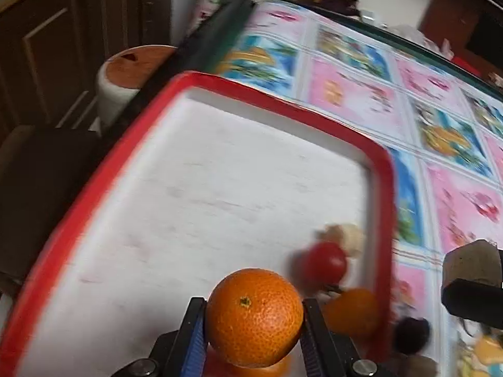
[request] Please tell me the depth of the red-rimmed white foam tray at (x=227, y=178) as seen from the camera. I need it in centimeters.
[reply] 24.0cm
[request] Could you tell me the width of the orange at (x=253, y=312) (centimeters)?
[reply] 3.3cm
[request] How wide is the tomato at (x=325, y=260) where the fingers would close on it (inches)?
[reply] 1.1in
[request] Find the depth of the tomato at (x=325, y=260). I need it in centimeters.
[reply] 19.3cm
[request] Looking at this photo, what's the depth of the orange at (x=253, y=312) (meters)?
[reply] 0.100m
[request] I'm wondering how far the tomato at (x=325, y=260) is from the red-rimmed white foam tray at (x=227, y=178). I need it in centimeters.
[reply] 9.8cm
